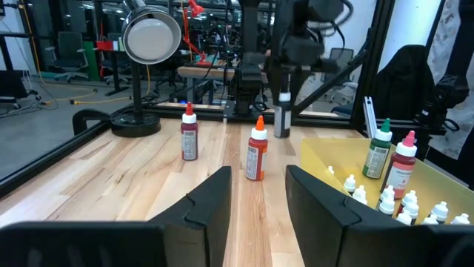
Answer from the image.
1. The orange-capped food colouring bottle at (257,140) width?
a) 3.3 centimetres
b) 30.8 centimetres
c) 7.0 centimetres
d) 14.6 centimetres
a
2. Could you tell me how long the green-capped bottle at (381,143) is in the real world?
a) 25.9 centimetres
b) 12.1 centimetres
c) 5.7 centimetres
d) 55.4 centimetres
b
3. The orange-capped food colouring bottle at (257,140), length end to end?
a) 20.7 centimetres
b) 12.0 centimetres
b
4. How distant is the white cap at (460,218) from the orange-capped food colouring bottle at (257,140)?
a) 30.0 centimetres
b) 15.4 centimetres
a
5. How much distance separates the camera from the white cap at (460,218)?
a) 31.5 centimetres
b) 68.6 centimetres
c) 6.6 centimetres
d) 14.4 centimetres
a
